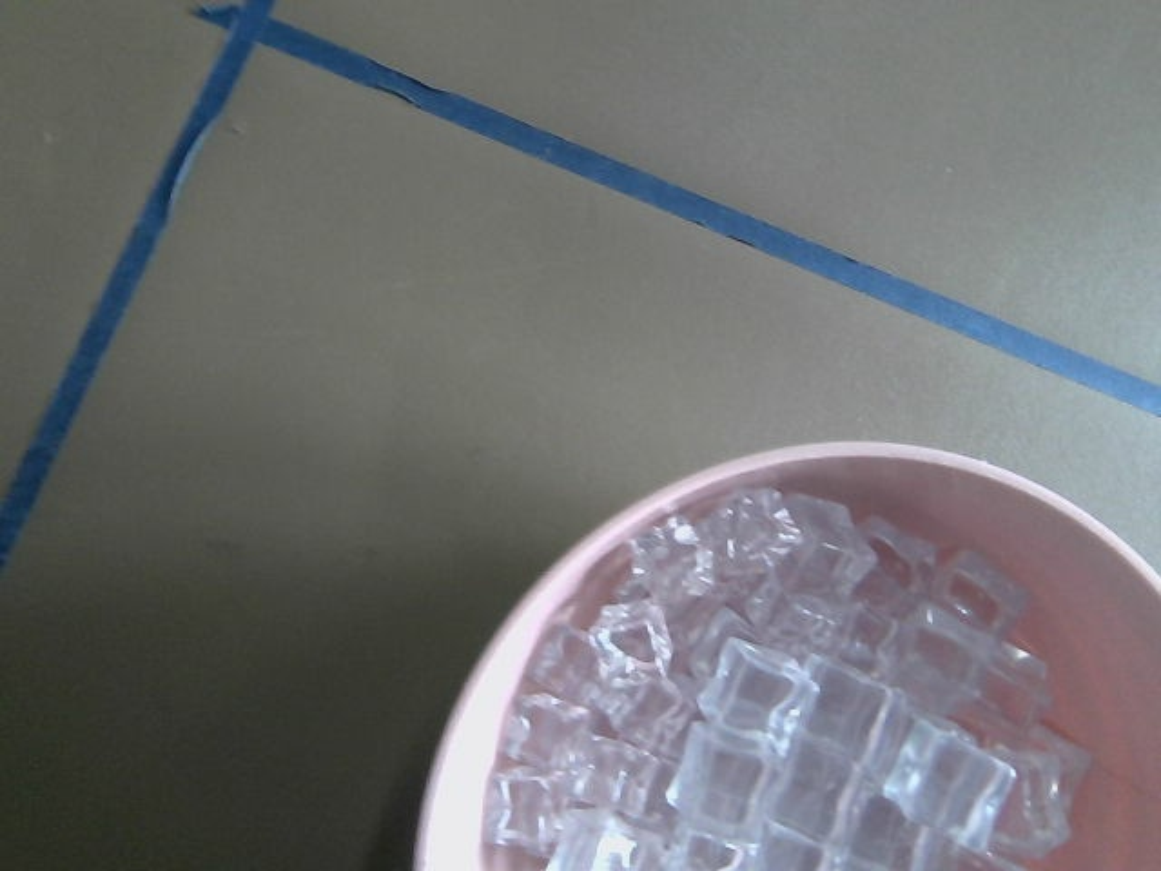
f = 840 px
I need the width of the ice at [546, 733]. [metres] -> 0.023 m.
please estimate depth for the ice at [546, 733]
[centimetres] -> 24.3 cm.
